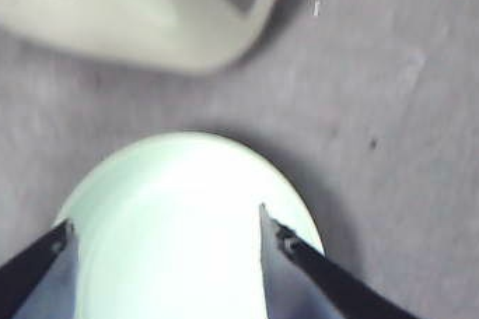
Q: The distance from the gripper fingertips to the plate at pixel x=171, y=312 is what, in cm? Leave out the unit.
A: 28.3
